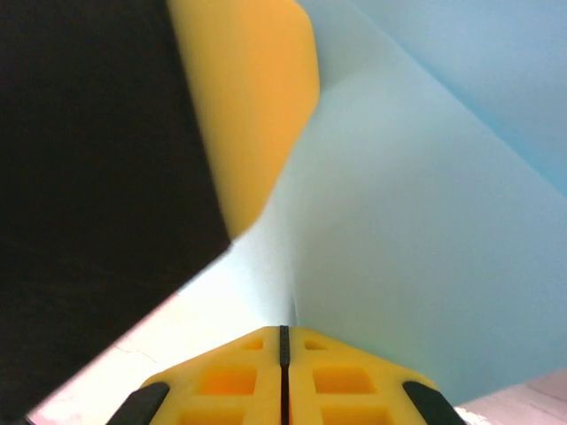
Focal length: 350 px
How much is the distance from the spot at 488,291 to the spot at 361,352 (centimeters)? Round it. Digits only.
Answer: 3
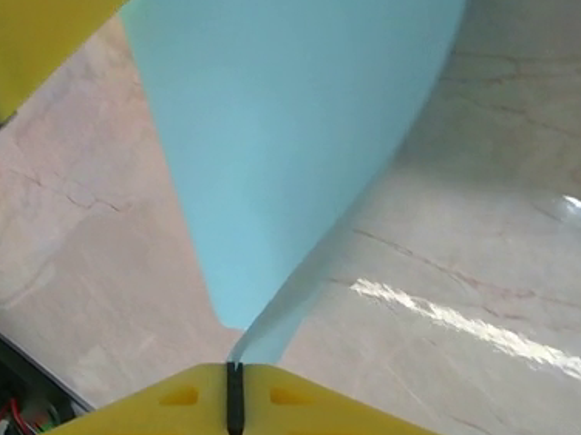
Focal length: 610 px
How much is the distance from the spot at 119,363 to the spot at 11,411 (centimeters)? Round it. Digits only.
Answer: 20
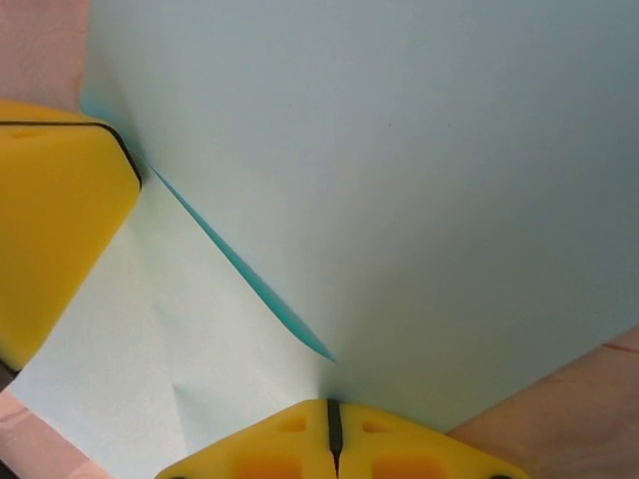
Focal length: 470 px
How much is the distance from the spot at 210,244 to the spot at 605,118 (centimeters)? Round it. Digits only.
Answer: 6
